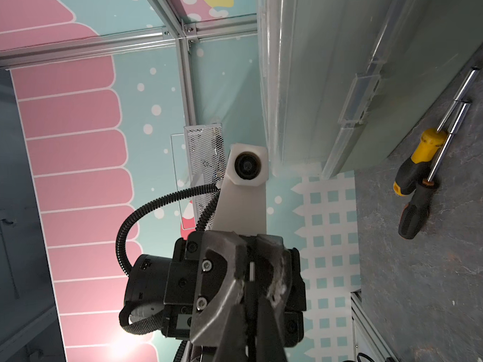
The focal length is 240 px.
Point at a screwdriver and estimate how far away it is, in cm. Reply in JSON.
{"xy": [415, 212], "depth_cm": 34.5}
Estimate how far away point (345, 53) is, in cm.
24.8
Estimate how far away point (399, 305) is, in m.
0.46
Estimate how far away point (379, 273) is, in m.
0.53
